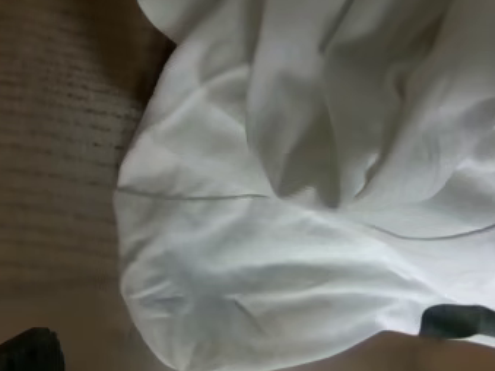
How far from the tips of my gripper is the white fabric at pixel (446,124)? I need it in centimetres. That's about 5.4 centimetres.
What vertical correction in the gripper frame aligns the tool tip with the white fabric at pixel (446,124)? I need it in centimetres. Go 4.6 centimetres up.
